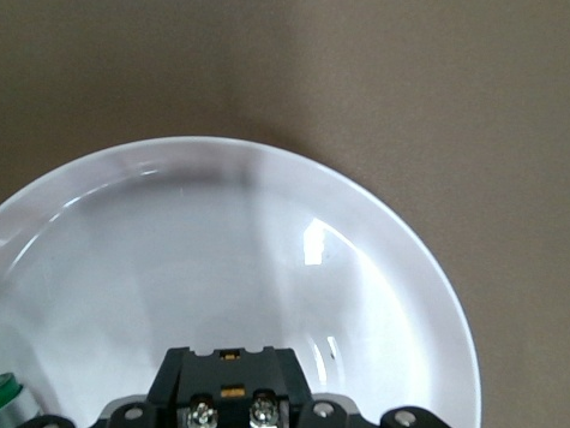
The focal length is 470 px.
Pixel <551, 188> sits 16.8 cm from the camera.
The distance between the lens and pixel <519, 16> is 15.8 cm.
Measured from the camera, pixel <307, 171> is 14.5 cm away.
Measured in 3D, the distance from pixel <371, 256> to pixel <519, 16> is 9.5 cm.
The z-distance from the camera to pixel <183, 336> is 15.6 cm.
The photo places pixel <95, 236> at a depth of 14.7 cm.
